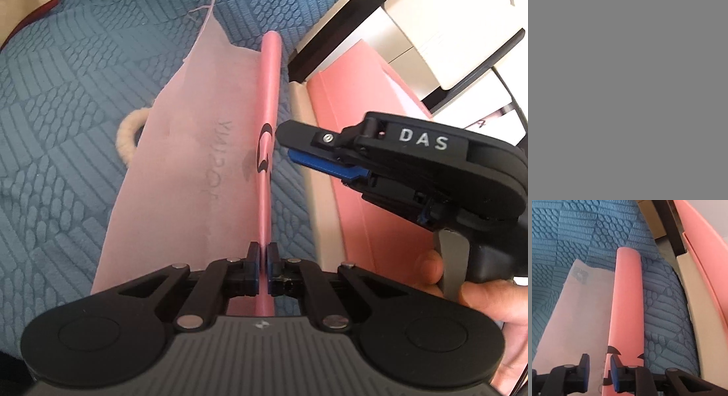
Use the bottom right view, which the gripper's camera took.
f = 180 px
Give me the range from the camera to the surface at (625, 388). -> around 91 mm
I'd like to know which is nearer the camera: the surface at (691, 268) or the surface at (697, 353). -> the surface at (697, 353)
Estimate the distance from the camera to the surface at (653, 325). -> around 241 mm
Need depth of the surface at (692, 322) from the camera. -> around 252 mm
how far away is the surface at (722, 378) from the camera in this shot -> around 180 mm
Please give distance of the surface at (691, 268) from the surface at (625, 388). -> around 258 mm
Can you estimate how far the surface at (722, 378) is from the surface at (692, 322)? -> around 93 mm
